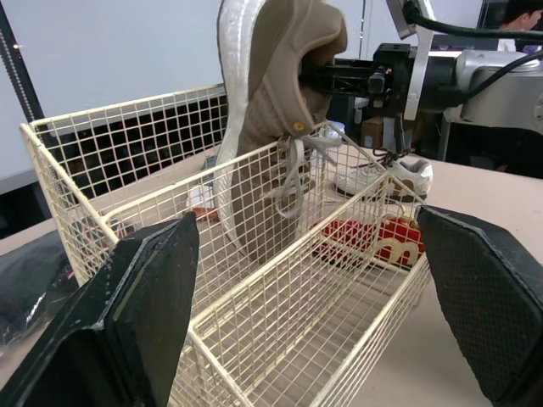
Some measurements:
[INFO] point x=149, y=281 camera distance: 0.06 meters
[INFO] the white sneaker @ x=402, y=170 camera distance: 0.54 meters
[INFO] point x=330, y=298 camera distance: 0.37 meters
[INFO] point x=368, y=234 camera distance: 0.39 meters
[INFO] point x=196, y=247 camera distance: 0.10 meters
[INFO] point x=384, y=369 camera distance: 0.29 meters
